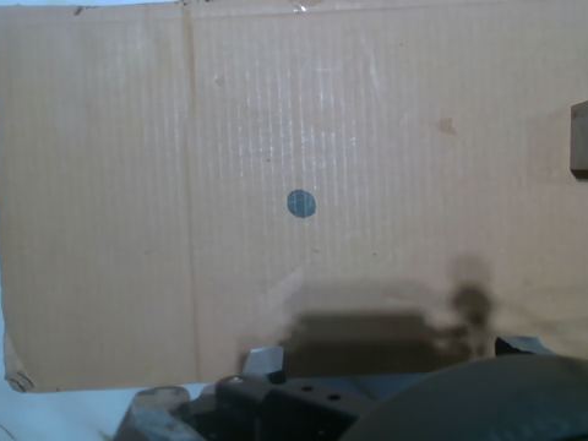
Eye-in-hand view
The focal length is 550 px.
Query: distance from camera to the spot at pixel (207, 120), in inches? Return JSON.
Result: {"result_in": 16.6}
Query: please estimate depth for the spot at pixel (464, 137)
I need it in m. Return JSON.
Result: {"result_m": 0.422}
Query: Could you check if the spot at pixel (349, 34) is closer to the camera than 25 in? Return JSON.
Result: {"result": true}
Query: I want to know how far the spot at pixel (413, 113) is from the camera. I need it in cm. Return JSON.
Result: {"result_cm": 42.1}
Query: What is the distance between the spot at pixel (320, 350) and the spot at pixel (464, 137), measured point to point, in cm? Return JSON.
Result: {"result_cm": 19.5}
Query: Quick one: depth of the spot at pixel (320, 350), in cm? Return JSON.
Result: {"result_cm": 42.2}
